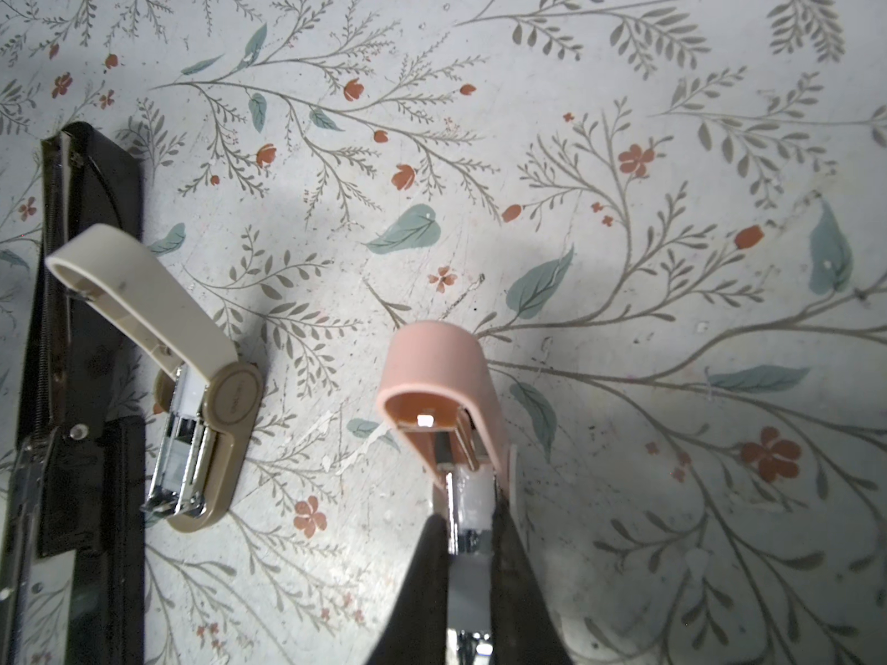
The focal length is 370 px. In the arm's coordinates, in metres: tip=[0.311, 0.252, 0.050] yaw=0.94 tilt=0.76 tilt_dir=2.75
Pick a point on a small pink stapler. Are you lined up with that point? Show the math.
Small pink stapler: pixel (470, 615)
Spot straight below the gripper: (477, 523)
Gap right in the image ~ -0.003 m
Gap up in the image ~ -0.022 m
Image right, in the arm's axes = (cos(yaw), sin(yaw)) = (cos(0.94), sin(0.94)) = (0.590, 0.808)
Image up, in the arm's axes = (-sin(yaw), cos(yaw)) = (-0.808, 0.590)
Move = gap right * image right + gap up * image up = -0.003 * (0.590, 0.808) + (-0.022) * (-0.808, 0.590) = (0.016, -0.015) m
Goal = tip + move = (0.311, 0.252) + (0.016, -0.015) = (0.327, 0.237) m
Distance to move = sqrt(0.016**2 + (-0.015)**2) = 0.022 m
Lined up (within 0.02 m)? 0.022 >= 0.02, so no
